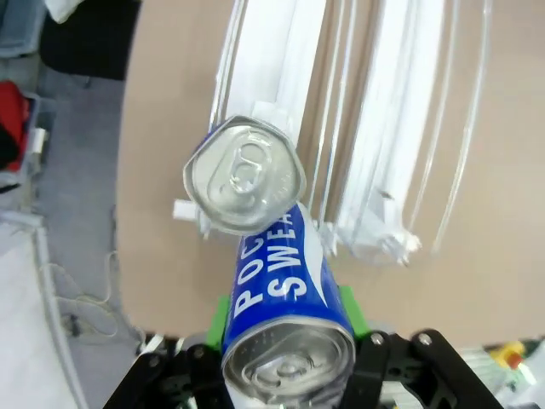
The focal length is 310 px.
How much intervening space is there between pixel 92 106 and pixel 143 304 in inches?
43.18

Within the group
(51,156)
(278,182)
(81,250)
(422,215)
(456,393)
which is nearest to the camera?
(456,393)

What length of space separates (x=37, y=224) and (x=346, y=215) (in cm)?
150.3

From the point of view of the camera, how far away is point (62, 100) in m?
1.05

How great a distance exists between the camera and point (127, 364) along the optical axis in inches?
57.79

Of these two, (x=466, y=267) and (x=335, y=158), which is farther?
(x=466, y=267)

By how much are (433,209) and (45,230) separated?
156.3 cm

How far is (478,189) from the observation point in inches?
11.58

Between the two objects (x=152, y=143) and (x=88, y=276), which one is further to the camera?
(x=88, y=276)

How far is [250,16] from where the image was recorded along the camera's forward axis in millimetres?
227

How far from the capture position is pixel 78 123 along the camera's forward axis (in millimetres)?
1088

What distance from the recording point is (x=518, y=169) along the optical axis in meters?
0.29

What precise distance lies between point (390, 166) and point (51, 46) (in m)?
0.92

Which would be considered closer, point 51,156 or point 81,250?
point 51,156

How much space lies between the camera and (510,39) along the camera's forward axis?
0.778 ft

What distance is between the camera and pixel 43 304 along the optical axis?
1276mm

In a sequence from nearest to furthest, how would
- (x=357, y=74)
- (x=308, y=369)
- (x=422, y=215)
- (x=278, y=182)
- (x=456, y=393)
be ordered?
(x=456, y=393) → (x=308, y=369) → (x=278, y=182) → (x=357, y=74) → (x=422, y=215)

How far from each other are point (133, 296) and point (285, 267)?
262mm

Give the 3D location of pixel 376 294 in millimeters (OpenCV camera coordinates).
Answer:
(117, 96, 328)

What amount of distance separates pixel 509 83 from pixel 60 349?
6.926 feet

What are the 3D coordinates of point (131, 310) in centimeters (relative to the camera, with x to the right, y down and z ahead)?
(-16.4, 11.7, 32.1)

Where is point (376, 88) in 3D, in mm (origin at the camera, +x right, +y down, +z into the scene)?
(92, -108, 251)

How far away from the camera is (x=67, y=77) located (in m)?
1.02
